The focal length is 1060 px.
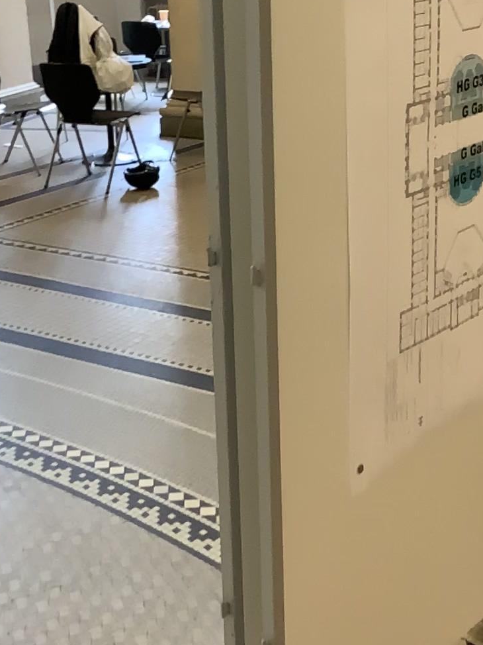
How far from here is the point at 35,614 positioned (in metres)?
2.52

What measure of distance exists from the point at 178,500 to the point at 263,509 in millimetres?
1426

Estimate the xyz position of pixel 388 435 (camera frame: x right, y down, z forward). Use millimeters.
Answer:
(247, 189, 1808)

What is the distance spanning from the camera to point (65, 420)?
3501 mm

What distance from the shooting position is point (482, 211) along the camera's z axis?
6.21 feet

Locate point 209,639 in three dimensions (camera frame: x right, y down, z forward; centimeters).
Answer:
(-7, 70, 240)

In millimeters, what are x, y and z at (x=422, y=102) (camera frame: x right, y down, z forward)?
(288, -350, 1673)

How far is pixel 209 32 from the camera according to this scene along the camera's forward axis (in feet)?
4.87

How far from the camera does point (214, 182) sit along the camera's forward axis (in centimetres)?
156

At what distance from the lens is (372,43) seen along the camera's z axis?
1539 mm

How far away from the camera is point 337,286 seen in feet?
5.29

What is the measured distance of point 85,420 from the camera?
11.5 ft

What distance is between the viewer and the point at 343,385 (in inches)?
66.0

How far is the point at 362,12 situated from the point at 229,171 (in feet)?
0.98
